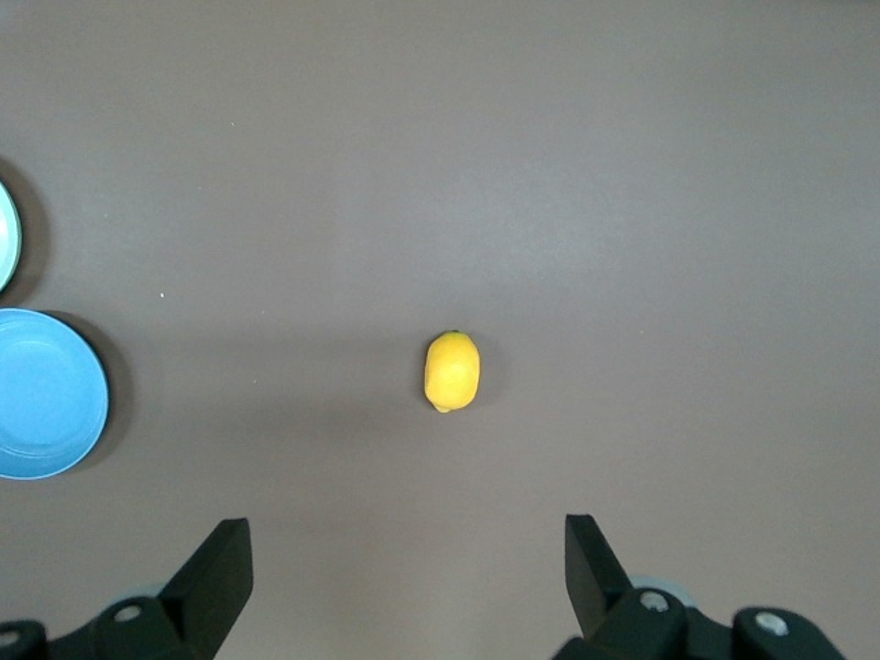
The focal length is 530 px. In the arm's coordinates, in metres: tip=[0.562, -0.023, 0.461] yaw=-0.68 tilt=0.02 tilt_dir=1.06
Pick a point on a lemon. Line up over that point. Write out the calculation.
Lemon: pixel (454, 356)
Going straight down, the gripper lands at: (431, 352)
Offset right in the image ≈ 0.025 m
Offset up in the image ≈ -0.003 m
Image right, in the arm's axes = (cos(yaw), sin(yaw)) = (cos(-0.68), sin(-0.68)) = (0.778, -0.629)
Image up, in the arm's axes = (-sin(yaw), cos(yaw)) = (0.629, 0.778)
Move = offset right · image right + offset up · image up = 0.025 · (0.778, -0.629) + (-0.003) · (0.629, 0.778) = (0.018, -0.018) m
Goal = tip + move = (0.562, -0.023) + (0.018, -0.018) = (0.580, -0.041) m
Length of the move = √(0.018² + (-0.018)²) = 0.025 m
Already lined up (within 0.02 m)? 0.025 ≥ 0.02, so no
